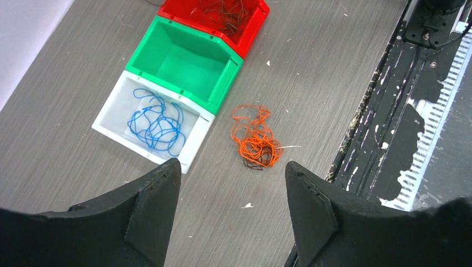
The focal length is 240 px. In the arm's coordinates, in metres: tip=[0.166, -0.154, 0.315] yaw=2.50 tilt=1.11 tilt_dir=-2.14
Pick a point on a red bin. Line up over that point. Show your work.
Red bin: pixel (230, 19)
Spot straight below the gripper: (259, 182)
Error right in the image: about -0.053 m
Error up in the image: about 0.341 m
Image right, in the arm's axes = (cos(yaw), sin(yaw)) = (cos(2.50), sin(2.50)) = (-0.801, 0.598)
Image up, in the arm's axes = (-sin(yaw), cos(yaw)) = (-0.598, -0.801)
Move = error right * image right + error up * image up = -0.053 * (-0.801, 0.598) + 0.341 * (-0.598, -0.801) = (-0.161, -0.305) m
Target = tip + move = (0.166, -0.154) + (-0.161, -0.305) = (0.005, -0.459) m
Distance to move = sqrt((-0.161)^2 + (-0.305)^2) = 0.345 m
Lined up to begin with (within 0.02 m)? 0.345 >= 0.02, so no
